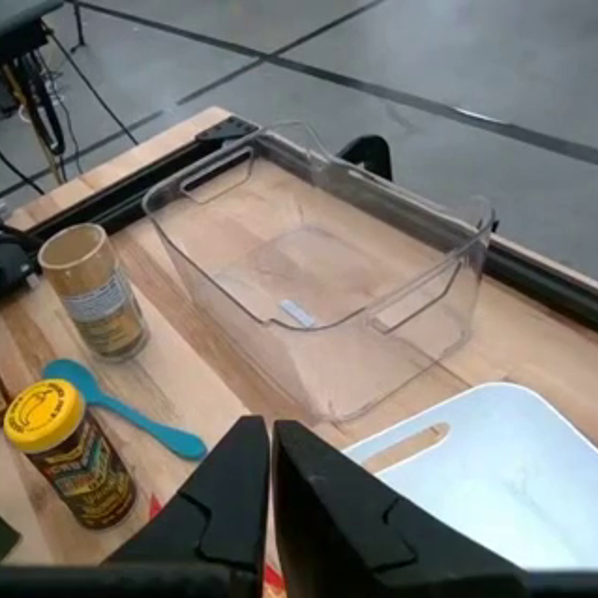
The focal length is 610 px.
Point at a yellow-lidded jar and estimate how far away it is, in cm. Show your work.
Pixel: (53, 430)
Edges: (46, 477), (101, 430)
Size in the image = √((101 - 46)² + (477 - 430)²) = 72 px
Real size ≈ 4.5 cm
Distance = focal length · real size / size in the image = 610 · 4.5 / 72 = 38.1 cm
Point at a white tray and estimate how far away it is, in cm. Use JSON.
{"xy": [516, 480], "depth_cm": 36.0}
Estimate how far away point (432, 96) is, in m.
2.722
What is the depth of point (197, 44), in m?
3.985
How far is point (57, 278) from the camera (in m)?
0.484
